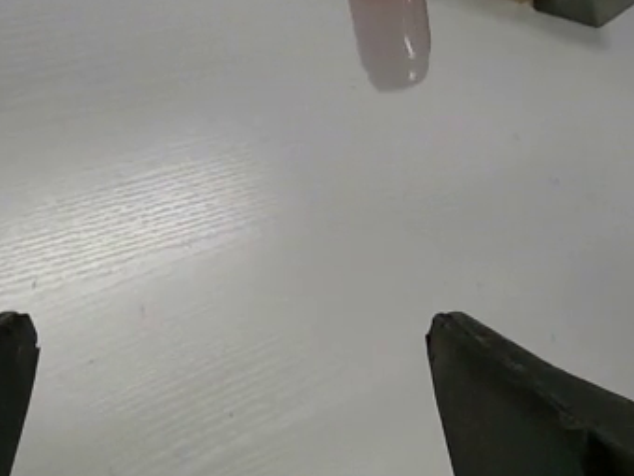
**Question:** Depth to the spot at pixel (135,120), please.
**Answer:** 40.0 centimetres

**Question:** Based on this photo, what's the distance between the spot at pixel (351,350) and the spot at pixel (135,120)?
**Answer:** 17.7 centimetres

**Question:** For the spot at pixel (327,447) and the spot at pixel (597,42), whose distance to the camera is larger?
**Answer:** the spot at pixel (597,42)

**Question:** Tell me the distance from the viewpoint to the spot at pixel (351,350).
**Answer:** 41.7 centimetres

**Question:** Which of these two is further from the camera: the spot at pixel (258,92), the spot at pixel (192,329)?
**Answer:** the spot at pixel (258,92)

**Question:** Work out how far the spot at pixel (53,0) is from the camera's viewpoint.
**Answer:** 40.0 centimetres

